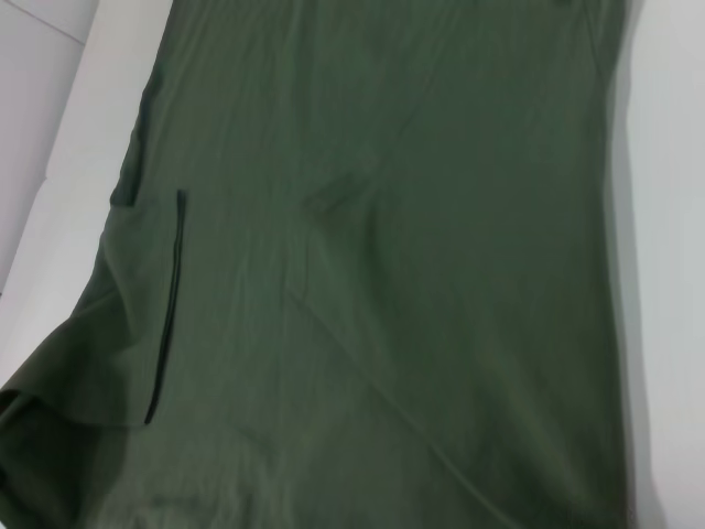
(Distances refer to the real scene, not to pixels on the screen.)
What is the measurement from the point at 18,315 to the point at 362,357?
0.583 meters

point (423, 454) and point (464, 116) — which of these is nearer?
point (423, 454)

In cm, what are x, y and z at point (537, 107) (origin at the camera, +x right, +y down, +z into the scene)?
(7.7, -6.9, 29.0)

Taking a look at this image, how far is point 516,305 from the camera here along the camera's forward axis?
0.271 metres

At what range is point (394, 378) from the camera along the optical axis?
0.974ft

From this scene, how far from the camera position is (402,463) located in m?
0.281

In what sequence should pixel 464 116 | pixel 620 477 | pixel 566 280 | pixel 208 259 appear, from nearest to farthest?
pixel 620 477, pixel 566 280, pixel 464 116, pixel 208 259

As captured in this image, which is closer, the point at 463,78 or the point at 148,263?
the point at 463,78

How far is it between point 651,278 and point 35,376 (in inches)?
16.10

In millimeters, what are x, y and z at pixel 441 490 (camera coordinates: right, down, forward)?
(33, 88, 265)

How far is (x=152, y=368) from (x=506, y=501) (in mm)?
283

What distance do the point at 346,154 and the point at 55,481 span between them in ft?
1.021

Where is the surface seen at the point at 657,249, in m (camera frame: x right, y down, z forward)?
(0.110, -0.007, 0.247)

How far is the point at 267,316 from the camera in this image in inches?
15.03

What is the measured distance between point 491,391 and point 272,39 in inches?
13.36

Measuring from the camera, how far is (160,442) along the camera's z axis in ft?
1.383

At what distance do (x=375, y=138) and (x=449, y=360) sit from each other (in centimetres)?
13.6

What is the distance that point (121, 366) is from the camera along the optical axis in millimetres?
481

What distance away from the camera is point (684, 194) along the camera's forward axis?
0.245 metres

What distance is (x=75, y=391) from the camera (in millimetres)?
484

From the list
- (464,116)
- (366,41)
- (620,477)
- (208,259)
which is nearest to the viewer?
(620,477)

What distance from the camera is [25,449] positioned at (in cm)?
46.5

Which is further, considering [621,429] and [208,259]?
[208,259]
